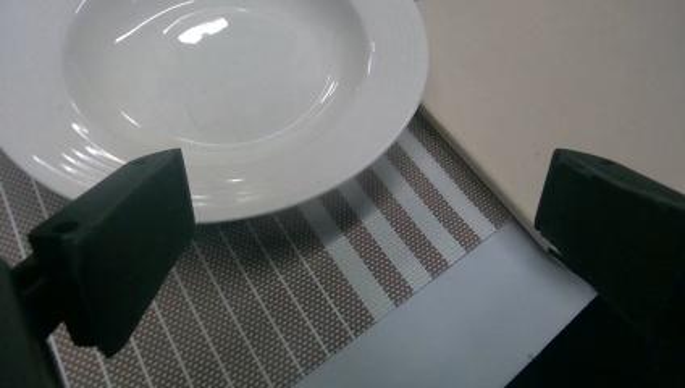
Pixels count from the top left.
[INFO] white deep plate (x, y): [225, 89]
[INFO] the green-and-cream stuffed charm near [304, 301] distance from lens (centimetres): Not in this picture
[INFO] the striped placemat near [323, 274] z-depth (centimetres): 16.2
